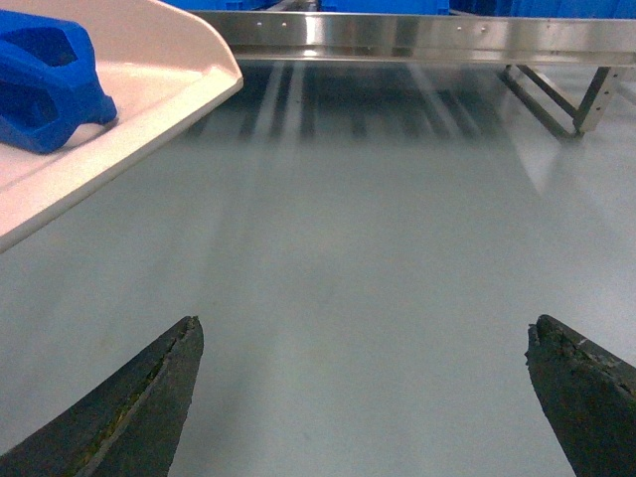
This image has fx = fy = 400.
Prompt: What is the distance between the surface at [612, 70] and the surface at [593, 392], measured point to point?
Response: I get 138.8 cm.

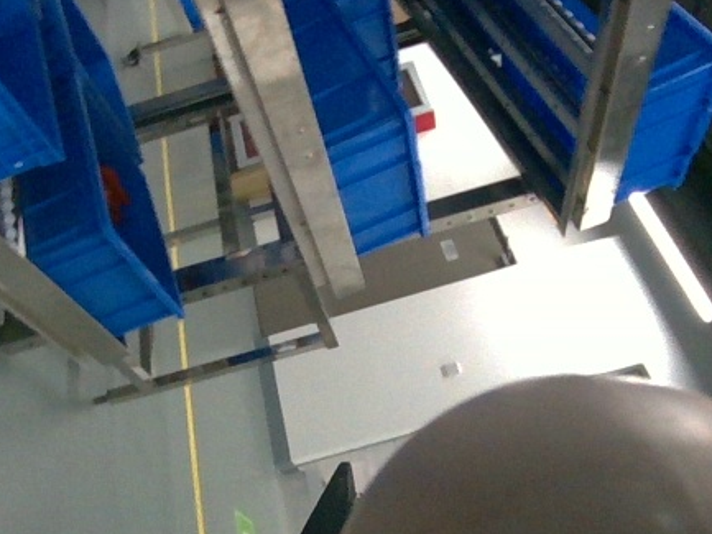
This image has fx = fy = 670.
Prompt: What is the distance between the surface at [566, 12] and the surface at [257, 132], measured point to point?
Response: I get 62.9 cm.

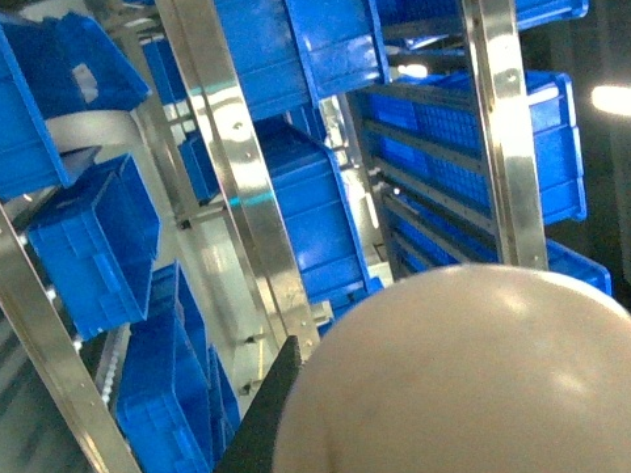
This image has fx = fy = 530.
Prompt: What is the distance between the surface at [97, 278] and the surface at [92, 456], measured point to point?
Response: I get 43.4 cm.

